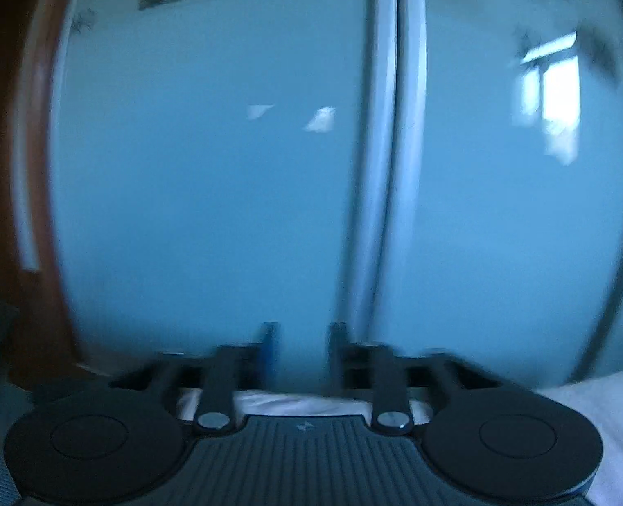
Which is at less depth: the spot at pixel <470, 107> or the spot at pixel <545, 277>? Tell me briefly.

Going with the spot at pixel <470, 107>.

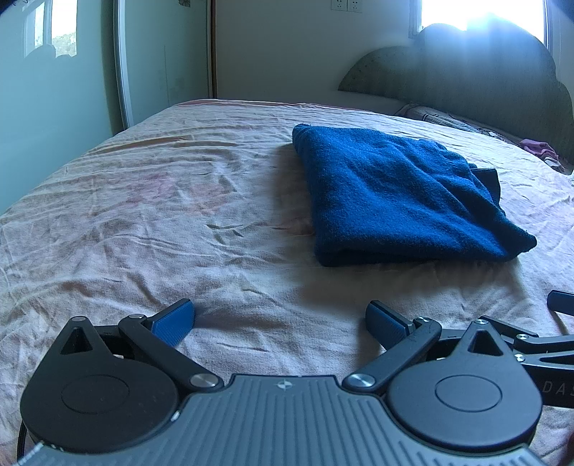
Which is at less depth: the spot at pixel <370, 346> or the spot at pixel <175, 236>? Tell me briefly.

Going with the spot at pixel <370, 346>.

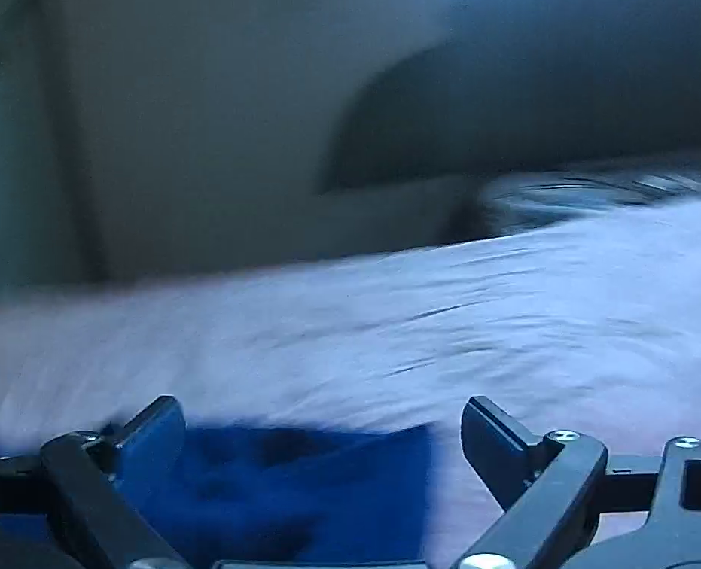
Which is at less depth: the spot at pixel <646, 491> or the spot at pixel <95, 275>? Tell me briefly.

Going with the spot at pixel <646, 491>.

